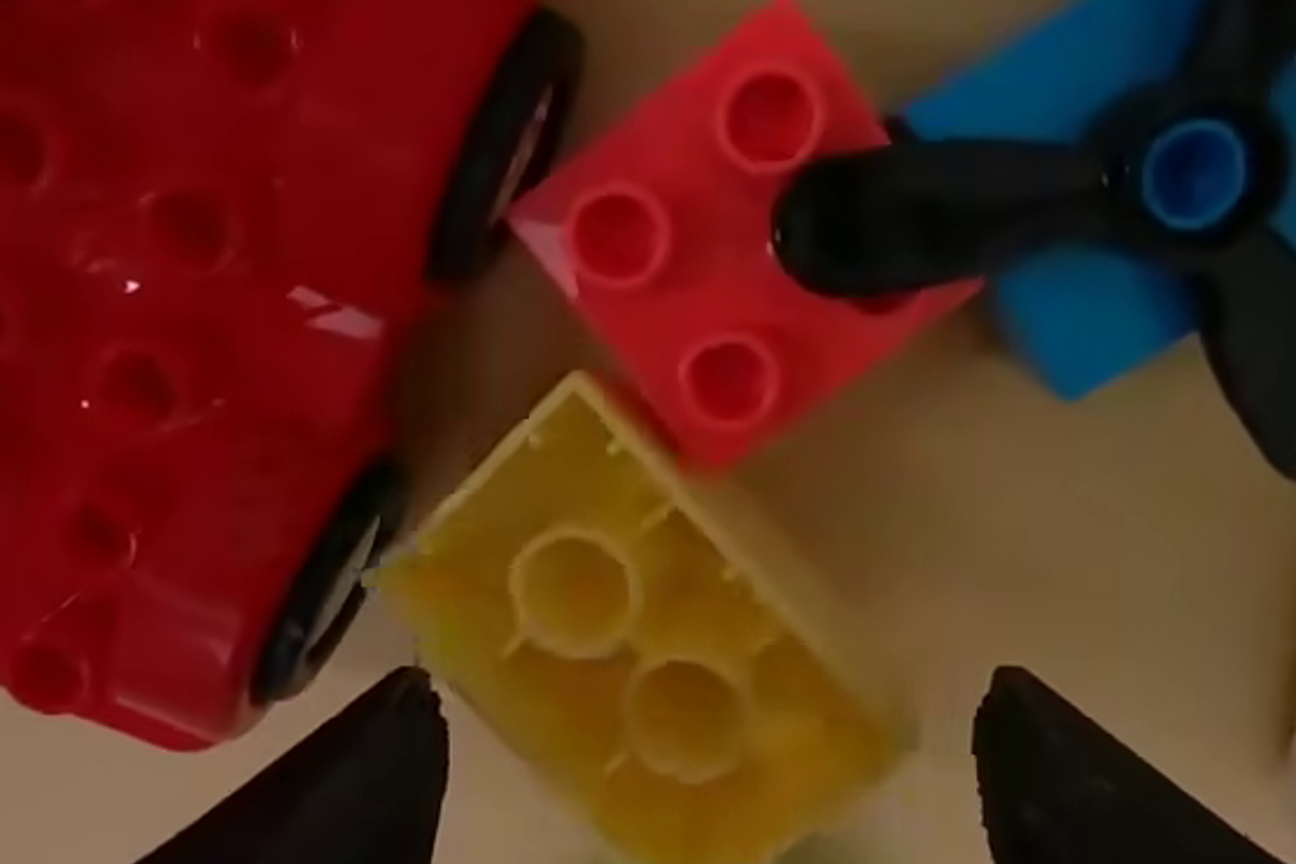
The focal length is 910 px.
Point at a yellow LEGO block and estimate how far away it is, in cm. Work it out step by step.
Location: (712, 625)
Opposite edges: (478, 469), (821, 826)
Apparent size = sqrt((821 - 478)^2 + (826 - 469)^2) = 495 px
Real size ≈ 4.8 cm
Distance from the camera = focal length * real size / apparent size = 910 * 4.8 / 495 = 8.8 cm
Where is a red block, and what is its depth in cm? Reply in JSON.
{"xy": [220, 38], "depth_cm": 7.6}
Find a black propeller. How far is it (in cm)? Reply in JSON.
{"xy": [1178, 178], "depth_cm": 8.2}
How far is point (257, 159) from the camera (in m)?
0.078
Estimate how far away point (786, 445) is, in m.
0.109
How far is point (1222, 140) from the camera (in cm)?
7.9
